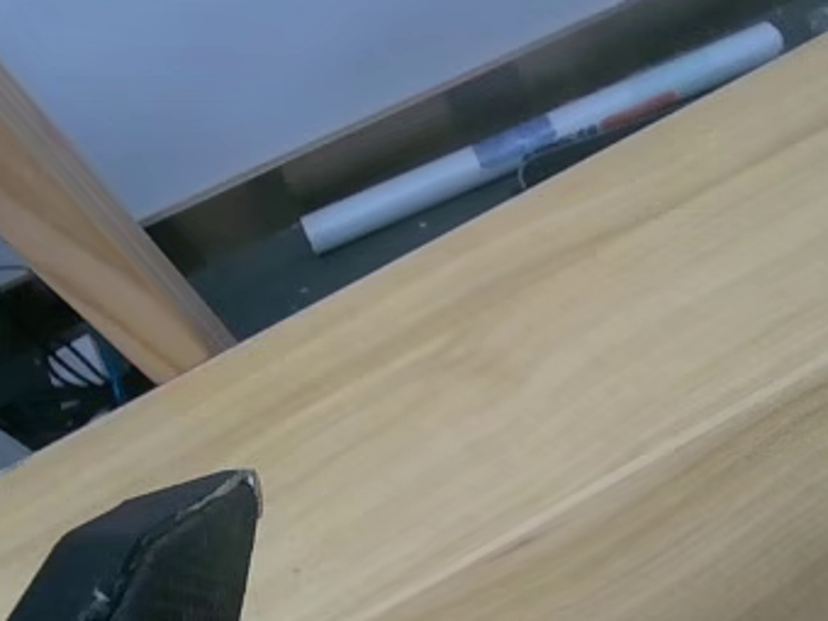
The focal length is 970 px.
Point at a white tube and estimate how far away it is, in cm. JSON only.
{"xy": [536, 135], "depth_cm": 107.2}
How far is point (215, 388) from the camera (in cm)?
32.1
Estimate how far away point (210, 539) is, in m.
0.087
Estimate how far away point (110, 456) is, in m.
0.317
